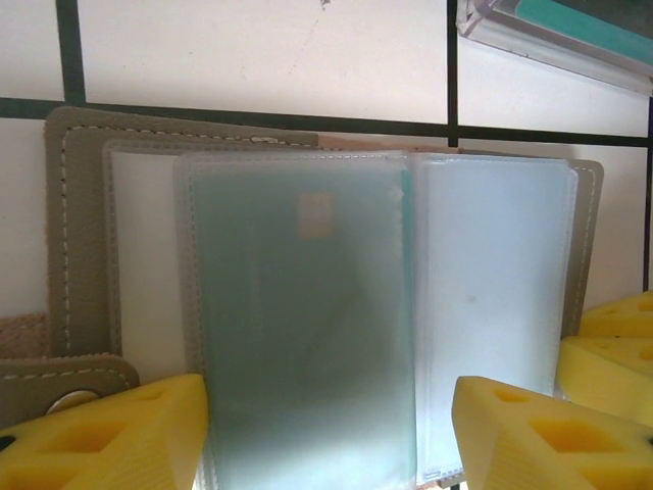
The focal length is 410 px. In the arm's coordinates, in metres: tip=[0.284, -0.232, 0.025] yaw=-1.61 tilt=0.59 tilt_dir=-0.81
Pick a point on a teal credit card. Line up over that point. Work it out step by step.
Teal credit card: at (302, 245)
Where the gripper would land: (323, 388)
Error right in the image ≈ -0.005 m
Error up in the image ≈ 0.035 m
Image right, in the arm's axes = (cos(yaw), sin(yaw)) = (cos(-1.61), sin(-1.61)) = (-0.039, -0.999)
Image up, in the arm's axes = (-sin(yaw), cos(yaw)) = (0.999, -0.039)
Move = error right × image right + error up × image up = -0.005 × (-0.039, -0.999) + 0.035 × (0.999, -0.039) = (0.035, 0.004) m
New position = tip + move = (0.284, -0.232) + (0.035, 0.004) = (0.319, -0.228) m
Distance to move = √(0.035² + 0.004²) = 0.035 m
Lined up before the move (within 0.02 m)? 0.035 ≥ 0.02, so no
